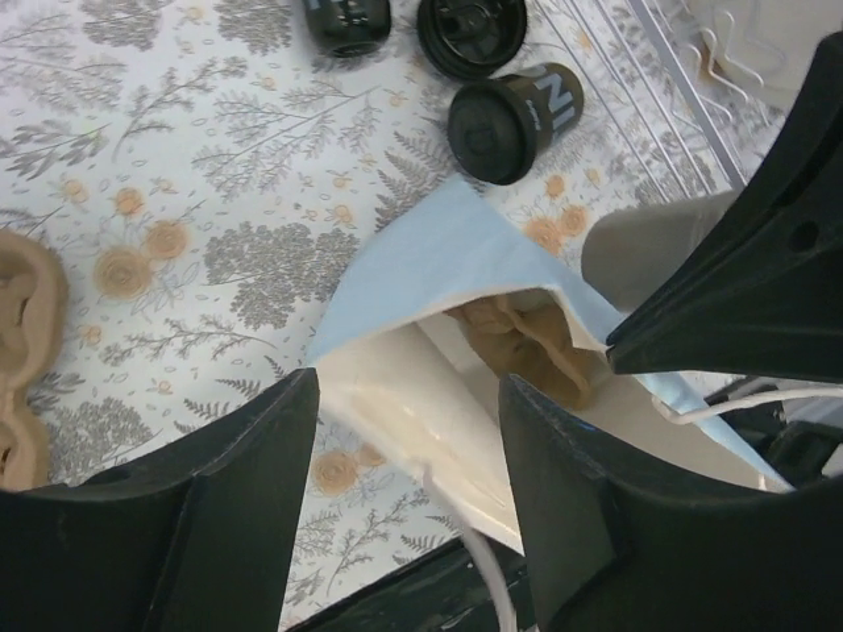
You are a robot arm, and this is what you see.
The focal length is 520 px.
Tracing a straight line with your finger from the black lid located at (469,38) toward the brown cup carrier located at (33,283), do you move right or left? left
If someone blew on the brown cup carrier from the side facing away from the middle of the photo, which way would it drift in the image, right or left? right
